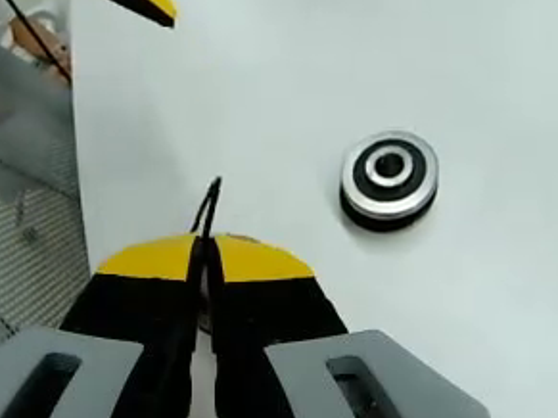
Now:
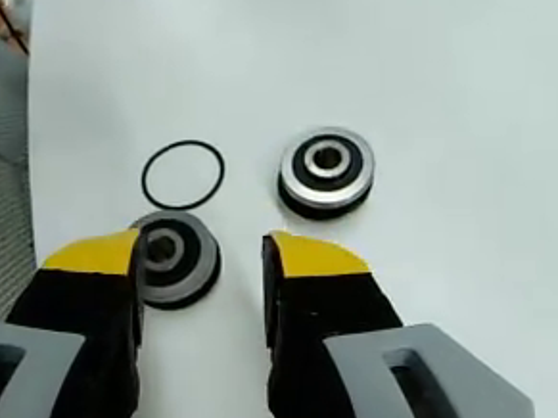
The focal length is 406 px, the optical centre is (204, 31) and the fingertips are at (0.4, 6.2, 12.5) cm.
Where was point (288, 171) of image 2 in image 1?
[350, 183]
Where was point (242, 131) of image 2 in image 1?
[295, 146]
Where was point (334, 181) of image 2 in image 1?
[398, 189]
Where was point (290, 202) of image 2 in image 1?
[354, 215]
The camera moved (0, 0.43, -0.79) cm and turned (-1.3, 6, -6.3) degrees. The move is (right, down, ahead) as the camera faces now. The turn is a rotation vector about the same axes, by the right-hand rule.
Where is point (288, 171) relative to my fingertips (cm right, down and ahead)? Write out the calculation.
Match in image 1: (350, 183)
Lens distortion: too large to triangulate
Depth ≈ 16.2 cm
Right of the camera ≈ 3.6 cm
Down from the camera ≈ 5.9 cm
Offset = (right, down, depth) - fingertips = (3.6, 5.9, 16.2) - (0.4, 6.2, 12.5) = (3.2, -0.3, 3.7) cm
Between the fingers? no
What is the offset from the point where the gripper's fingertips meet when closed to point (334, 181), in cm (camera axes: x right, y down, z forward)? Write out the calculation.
Match in image 1: (398, 189)
Lens distortion: too large to triangulate
Depth ≈ 15.2 cm
Right of the camera ≈ 5.3 cm
Down from the camera ≈ 6.1 cm
Offset = (right, down, depth) - fingertips = (5.3, 6.1, 15.2) - (0.4, 6.2, 12.5) = (4.9, -0.1, 2.7) cm
Between the fingers? no
